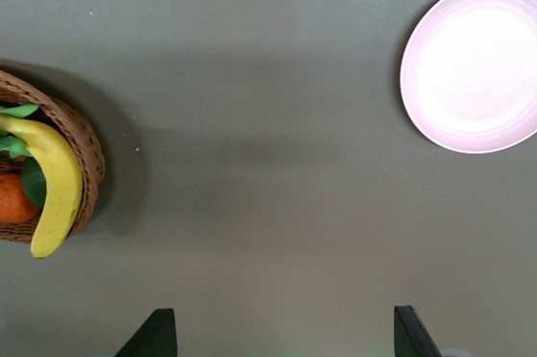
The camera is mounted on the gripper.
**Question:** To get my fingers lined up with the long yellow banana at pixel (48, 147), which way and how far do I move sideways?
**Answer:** 11.4 inches left.

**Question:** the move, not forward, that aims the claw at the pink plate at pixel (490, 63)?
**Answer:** 9.0 inches right, then 6.4 inches up.

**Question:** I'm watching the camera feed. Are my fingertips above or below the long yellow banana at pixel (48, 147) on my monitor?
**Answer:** Below.

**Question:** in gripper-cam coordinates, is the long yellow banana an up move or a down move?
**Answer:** Up.

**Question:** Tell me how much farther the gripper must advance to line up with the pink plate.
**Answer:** 11.5 inches.

